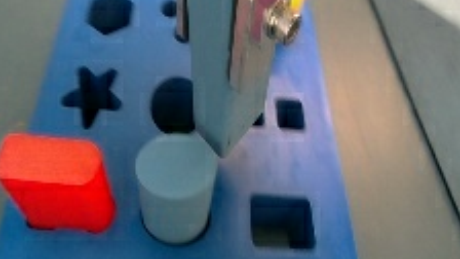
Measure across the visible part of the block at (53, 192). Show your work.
Actual span ≈ 5.3 cm
Endpoints: (52, 229), (56, 139)
Span in pixels = √((56 - 52)² + (229 - 139)²) = 90 px
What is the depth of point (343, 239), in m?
0.213
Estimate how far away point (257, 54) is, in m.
0.157
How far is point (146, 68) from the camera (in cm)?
26.3
